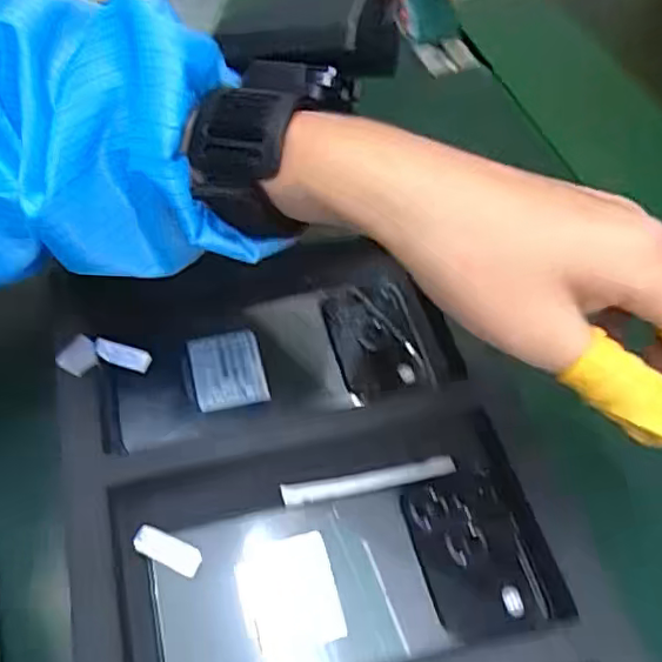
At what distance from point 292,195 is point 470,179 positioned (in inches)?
2.27

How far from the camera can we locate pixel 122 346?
0.34 m

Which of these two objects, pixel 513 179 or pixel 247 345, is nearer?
pixel 513 179

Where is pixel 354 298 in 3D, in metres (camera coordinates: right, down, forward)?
(0.010, -0.017, 0.365)

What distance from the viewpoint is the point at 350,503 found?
0.30 meters

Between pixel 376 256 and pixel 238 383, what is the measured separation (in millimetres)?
112

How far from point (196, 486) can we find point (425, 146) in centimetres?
17.5

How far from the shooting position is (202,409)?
12.66 inches

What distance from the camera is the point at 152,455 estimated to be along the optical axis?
0.30m

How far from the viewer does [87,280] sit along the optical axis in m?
0.37

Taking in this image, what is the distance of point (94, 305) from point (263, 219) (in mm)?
171

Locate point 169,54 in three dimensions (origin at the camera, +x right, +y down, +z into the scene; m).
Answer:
(-0.054, -0.090, 0.217)

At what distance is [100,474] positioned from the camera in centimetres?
28.7

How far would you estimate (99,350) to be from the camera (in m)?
0.33

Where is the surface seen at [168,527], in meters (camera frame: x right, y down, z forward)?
(-0.075, 0.090, 0.286)

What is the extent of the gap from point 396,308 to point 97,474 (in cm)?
17.8

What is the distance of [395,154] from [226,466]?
15.8 cm

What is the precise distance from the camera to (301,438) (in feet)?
1.00

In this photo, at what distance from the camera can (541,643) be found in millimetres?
263
